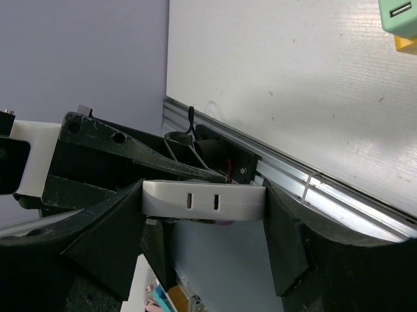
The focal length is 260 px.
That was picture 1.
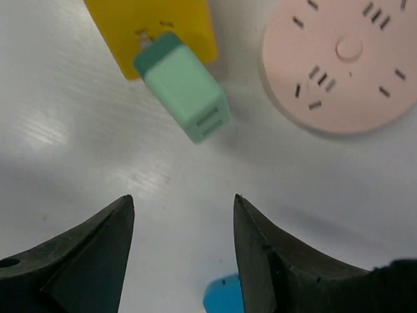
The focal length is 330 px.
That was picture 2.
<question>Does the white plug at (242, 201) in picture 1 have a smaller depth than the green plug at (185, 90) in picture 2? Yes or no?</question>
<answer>yes</answer>
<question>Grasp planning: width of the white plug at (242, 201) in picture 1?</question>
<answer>0.7 in</answer>
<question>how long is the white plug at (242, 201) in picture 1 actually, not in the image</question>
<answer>2.4 in</answer>
